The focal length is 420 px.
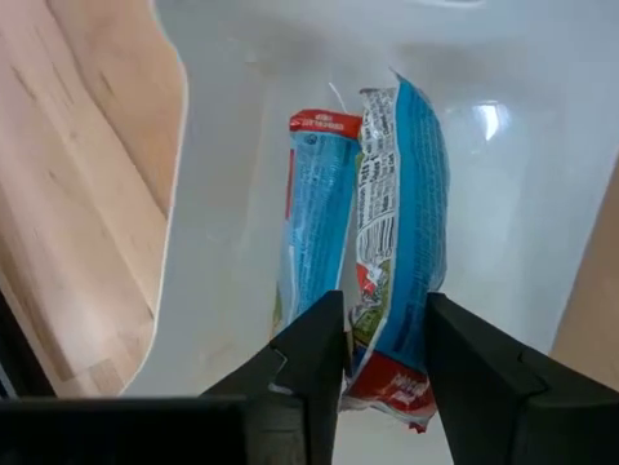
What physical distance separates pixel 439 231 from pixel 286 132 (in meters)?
0.121

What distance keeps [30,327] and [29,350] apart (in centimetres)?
1.5

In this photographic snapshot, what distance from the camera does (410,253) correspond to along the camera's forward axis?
0.306 ft

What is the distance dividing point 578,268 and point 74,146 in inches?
10.59

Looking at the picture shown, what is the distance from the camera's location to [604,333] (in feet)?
0.556

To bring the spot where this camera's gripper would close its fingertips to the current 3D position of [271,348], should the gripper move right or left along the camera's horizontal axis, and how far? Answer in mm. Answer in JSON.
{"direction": "left", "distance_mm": 26}

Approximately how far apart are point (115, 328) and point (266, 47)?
18.3cm

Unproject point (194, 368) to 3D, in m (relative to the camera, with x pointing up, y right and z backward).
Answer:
(-0.064, -0.054, -0.201)

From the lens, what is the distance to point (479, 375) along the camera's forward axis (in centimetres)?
6.8

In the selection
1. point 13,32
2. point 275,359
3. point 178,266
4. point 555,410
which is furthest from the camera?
point 13,32

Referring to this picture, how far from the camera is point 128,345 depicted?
25.6 centimetres

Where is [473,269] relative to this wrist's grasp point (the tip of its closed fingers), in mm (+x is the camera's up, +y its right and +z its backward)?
(3, 55, -75)

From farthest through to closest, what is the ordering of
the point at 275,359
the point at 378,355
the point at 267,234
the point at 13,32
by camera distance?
the point at 13,32 → the point at 267,234 → the point at 378,355 → the point at 275,359

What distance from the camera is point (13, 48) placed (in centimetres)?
25.3

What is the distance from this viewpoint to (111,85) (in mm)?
235

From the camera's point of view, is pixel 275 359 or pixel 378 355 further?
pixel 378 355

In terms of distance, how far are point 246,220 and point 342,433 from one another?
0.391 ft

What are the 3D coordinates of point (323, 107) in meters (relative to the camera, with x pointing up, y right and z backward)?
(0.058, 0.007, -0.195)

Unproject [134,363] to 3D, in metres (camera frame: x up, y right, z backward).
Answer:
(-0.078, -0.104, -0.257)

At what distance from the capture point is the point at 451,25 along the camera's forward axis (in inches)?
6.49

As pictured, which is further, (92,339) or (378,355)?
(92,339)

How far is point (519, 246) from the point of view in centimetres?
17.5

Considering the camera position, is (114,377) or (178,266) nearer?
(178,266)

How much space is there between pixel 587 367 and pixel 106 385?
267mm

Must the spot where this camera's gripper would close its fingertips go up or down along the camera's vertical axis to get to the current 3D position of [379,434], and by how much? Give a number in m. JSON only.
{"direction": "down", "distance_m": 0.081}

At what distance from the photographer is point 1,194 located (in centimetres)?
27.1

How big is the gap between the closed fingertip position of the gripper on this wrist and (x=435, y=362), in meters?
0.022
